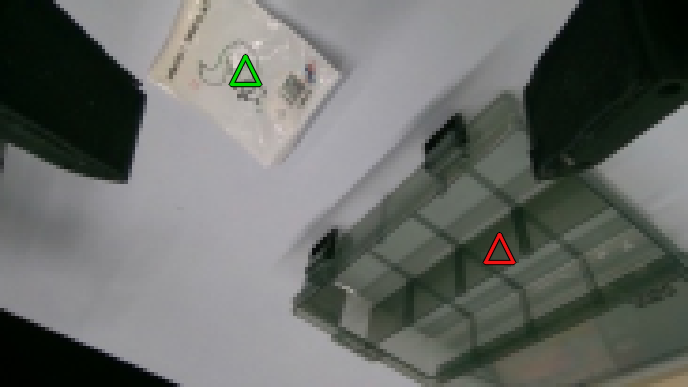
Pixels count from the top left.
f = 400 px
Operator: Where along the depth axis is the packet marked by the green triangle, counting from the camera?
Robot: About 8.4 inches.
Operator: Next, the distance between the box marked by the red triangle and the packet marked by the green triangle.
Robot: Best guess: 6.9 inches.
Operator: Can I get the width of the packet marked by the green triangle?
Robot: Roughly 3.3 inches.
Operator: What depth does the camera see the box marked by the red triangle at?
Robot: Roughly 9.1 inches.
